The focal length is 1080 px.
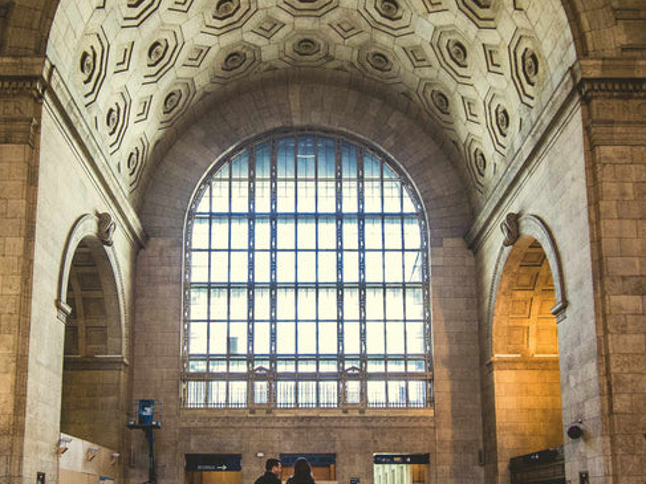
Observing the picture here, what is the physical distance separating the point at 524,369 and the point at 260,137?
1108 centimetres

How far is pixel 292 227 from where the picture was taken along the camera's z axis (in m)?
34.0

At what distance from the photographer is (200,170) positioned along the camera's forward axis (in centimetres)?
3357

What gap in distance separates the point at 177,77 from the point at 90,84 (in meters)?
5.80

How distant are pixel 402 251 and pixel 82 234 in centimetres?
1261

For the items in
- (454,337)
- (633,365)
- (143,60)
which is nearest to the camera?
(633,365)

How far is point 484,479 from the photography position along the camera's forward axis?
103 feet

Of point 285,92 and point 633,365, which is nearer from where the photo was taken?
point 633,365

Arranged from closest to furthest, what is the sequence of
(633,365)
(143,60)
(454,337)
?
(633,365) → (143,60) → (454,337)

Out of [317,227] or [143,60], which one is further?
[317,227]

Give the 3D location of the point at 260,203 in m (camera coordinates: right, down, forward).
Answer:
(-1.97, -1.22, 34.09)

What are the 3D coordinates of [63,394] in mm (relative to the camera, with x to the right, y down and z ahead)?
(-7191, 4205, 30158)

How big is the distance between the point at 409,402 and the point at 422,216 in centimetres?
575

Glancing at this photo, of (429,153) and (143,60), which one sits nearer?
(143,60)

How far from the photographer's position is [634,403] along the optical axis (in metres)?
19.4

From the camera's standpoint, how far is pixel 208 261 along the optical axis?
1323 inches

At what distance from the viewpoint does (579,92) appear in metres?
20.7

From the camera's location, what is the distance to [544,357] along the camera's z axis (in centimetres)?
2977

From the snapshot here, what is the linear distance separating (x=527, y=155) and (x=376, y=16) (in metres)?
6.90

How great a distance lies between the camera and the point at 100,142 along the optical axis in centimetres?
2560

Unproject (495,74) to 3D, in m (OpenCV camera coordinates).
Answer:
(4.18, -4.05, 26.14)

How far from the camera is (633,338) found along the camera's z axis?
1959cm

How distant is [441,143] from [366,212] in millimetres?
3185
